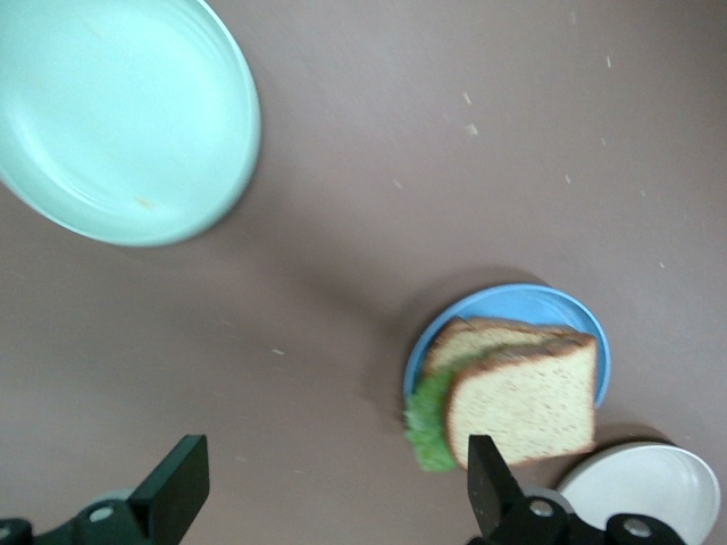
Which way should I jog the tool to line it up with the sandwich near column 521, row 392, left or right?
Right, that's it.
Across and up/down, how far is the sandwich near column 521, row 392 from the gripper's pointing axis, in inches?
Shift 5.8in right and 2.3in down.
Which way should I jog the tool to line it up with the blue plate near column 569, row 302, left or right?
Right, that's it.
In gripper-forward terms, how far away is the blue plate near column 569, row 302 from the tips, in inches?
9.8in from the fingertips.
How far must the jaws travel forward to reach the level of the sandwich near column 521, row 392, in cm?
22.0cm.
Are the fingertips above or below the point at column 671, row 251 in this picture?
The fingertips appear below the point at column 671, row 251 in the picture.
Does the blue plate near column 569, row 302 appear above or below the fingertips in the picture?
The blue plate near column 569, row 302 appears above the fingertips in the picture.
